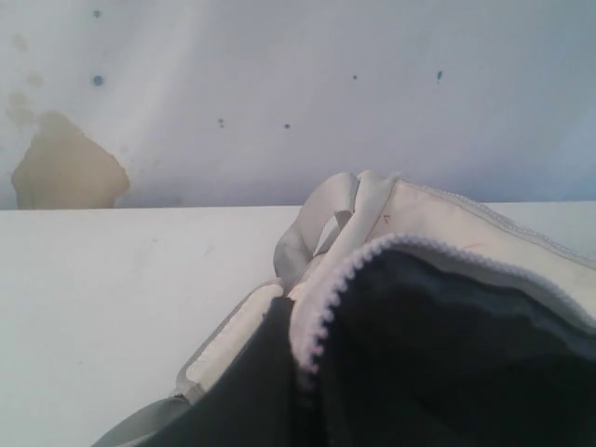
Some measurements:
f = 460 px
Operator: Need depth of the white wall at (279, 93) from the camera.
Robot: The estimated depth of the white wall at (279, 93) from the camera is 43.9cm.
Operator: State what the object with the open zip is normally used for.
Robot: holding and carrying things
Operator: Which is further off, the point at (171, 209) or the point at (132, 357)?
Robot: From the camera's viewpoint, the farther of the point at (171, 209) and the point at (132, 357) is the point at (171, 209).
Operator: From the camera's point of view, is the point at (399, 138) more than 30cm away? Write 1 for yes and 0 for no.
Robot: 1
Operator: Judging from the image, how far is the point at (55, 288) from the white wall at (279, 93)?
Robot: The Euclidean distance from the point at (55, 288) to the white wall at (279, 93) measures 26.5cm.
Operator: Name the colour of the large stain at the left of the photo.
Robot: brownish beige
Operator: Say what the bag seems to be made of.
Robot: fabric
